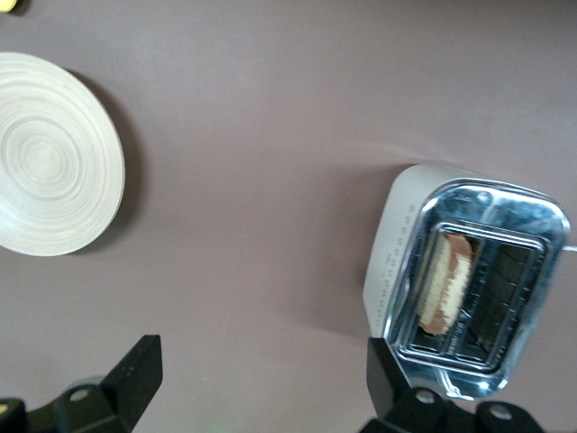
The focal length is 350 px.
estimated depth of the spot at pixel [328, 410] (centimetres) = 63
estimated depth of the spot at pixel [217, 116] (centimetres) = 52
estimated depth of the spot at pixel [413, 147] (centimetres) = 51
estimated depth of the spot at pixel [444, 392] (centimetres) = 39
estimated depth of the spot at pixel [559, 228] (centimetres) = 34
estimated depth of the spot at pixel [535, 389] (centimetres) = 59
